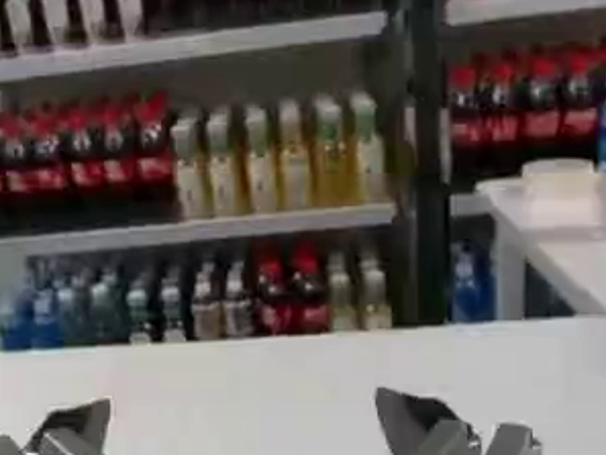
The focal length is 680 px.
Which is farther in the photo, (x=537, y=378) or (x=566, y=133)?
(x=566, y=133)

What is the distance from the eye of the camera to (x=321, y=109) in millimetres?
1335

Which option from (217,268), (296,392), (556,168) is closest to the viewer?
(296,392)

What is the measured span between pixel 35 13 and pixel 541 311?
1106 mm

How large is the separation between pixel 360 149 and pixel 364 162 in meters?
0.025

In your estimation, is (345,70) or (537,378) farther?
(345,70)

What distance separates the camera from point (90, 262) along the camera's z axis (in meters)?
1.568

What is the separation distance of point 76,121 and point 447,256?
30.86 inches

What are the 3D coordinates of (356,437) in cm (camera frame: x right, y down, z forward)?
(3.7, 14.9, 47.7)

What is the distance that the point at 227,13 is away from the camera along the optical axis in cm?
133.3

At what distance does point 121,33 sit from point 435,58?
0.602m

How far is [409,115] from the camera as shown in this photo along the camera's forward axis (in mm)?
1212

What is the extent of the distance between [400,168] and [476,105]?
197 millimetres

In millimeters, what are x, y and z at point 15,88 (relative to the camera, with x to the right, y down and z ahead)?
(-698, -336, 1592)

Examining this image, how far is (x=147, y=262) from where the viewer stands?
156.8 cm

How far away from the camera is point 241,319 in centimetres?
138.7

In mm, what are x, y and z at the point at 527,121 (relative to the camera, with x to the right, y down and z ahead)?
(417, -197, 1337)

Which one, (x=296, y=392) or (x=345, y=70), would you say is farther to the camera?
(x=345, y=70)

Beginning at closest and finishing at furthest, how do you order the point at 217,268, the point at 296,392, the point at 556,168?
the point at 296,392 < the point at 556,168 < the point at 217,268

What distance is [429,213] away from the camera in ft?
4.121

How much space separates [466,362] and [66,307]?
1015mm

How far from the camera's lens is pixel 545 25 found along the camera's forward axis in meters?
1.526

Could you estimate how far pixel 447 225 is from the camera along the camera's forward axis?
126.1cm
